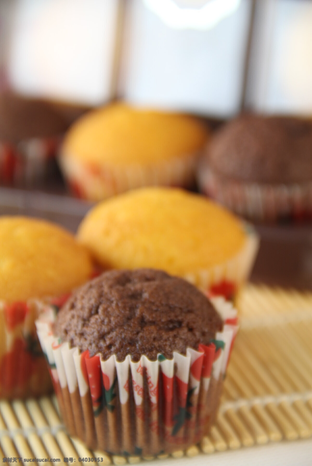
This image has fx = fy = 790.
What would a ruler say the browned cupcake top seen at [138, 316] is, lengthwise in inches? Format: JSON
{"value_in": 2.1}
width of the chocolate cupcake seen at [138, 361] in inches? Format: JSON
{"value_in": 2.6}
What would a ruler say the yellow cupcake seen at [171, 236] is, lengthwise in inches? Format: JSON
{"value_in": 2.8}
